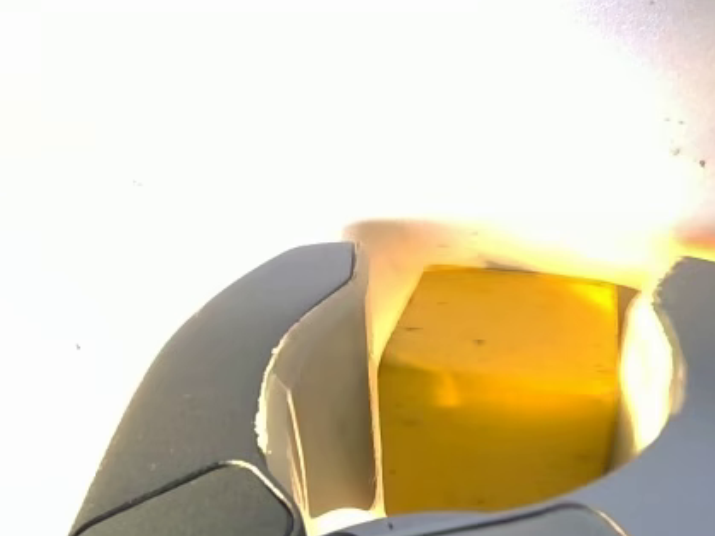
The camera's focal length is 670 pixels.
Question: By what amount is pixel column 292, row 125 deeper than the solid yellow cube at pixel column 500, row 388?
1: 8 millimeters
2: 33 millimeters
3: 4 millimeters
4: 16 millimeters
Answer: 2

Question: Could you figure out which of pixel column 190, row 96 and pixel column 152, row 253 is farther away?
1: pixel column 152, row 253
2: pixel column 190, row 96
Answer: 1

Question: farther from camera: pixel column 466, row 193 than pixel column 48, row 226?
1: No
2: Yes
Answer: 1

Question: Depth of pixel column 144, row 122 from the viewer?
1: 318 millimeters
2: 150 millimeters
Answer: 2

